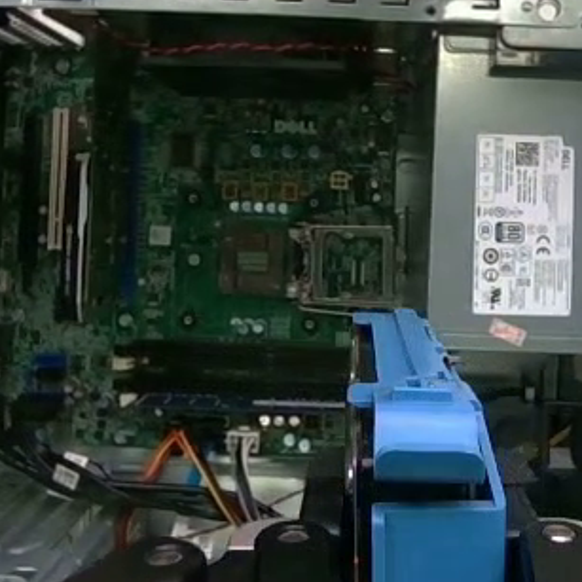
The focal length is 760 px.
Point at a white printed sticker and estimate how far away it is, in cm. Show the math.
Position in the image: (526, 173)
Edge pixels: (521, 313), (525, 137)
Size in the image = √((525 − 521)² + (313 − 137)²) = 176 px
Real size ≈ 7.6 cm
Depth = focal length × real size ÷ size in the image = 760 × 7.6 ÷ 176 = 32.8 cm
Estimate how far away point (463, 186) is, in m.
0.325
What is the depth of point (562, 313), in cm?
32.4
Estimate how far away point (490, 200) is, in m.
0.325
